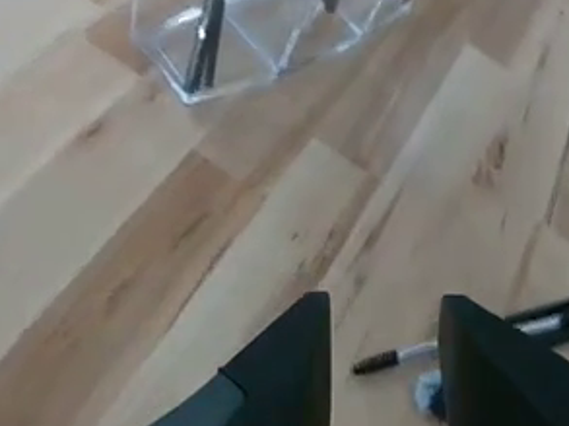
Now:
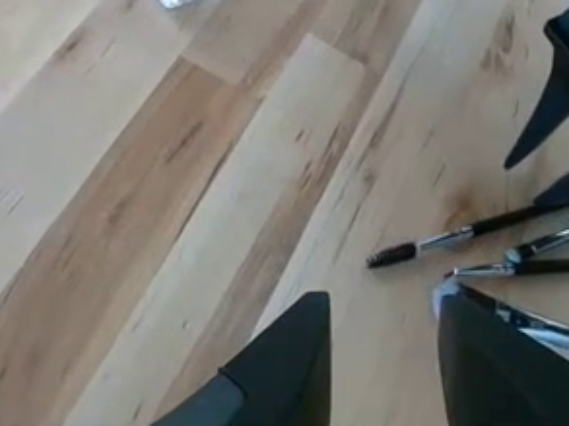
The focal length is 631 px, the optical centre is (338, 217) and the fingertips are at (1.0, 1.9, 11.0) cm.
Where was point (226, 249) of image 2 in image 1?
[216, 341]
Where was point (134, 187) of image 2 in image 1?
[137, 271]
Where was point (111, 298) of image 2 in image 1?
[105, 373]
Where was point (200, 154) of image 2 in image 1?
[202, 245]
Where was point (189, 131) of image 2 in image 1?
[194, 221]
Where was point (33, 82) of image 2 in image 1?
[54, 162]
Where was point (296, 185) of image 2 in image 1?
[287, 283]
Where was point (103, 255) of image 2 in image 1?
[101, 332]
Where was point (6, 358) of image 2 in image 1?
out of view
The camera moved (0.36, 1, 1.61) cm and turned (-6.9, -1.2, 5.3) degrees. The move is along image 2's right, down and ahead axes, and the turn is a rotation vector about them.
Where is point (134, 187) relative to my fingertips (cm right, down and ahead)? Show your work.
Match in image 1: (137, 271)
Lens distortion: small
With the camera's turn undone = (137, 271) rotated by (6.9, 1.2, -5.3) degrees = (155, 212)
Shift in y = 212 - 187 = 25 px
Pixels from centre = 212 - 217 = -5 px
Depth = (focal length · move down - pixels from centre · move ahead) / shift = (631 · 1 - (-5) · 1.61) / 25 = (631 - (-8.05)) / 25 = 639.05 / 25 = 25.6 cm
Right of the camera = (x - centre x) · depth / focal length = (134 - 338) · 25.6 / 631 = -8.3 cm
Down from the camera = (y - centre y) · depth / focal length = (187 - 217) · 25.6 / 631 = -1.2 cm
From the fingertips = (right, down, depth) - fingertips = (-8.3, -1.2, 25.6) - (1.0, 1.9, 11.0) = (-9.3, -3.1, 14.6) cm
Is that point where the fingertips would close? no
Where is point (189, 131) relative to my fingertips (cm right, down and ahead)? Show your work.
Match in image 1: (194, 221)
Lens distortion: small
With the camera's turn undone = (194, 221) rotated by (6.9, 1.2, -5.3) degrees = (205, 158)
Shift in y = 158 - 131 = 27 px
Pixels from centre = 158 - 217 = -59 px
Depth = (focal length · move down - pixels from centre · move ahead) / shift = (631 · 1 - (-59) · 1.61) / 27 = (631 - (-94.99)) / 27 = 725.99 / 27 = 26.9 cm
Right of the camera = (x - centre x) · depth / focal length = (189 - 338) · 26.9 / 631 = -6.4 cm
Down from the camera = (y - centre y) · depth / focal length = (131 - 217) · 26.9 / 631 = -3.7 cm
From the fingertips = (right, down, depth) - fingertips = (-6.4, -3.7, 26.9) - (1.0, 1.9, 11.0) = (-7.4, -5.6, 15.9) cm
Is that point where the fingertips would close? no
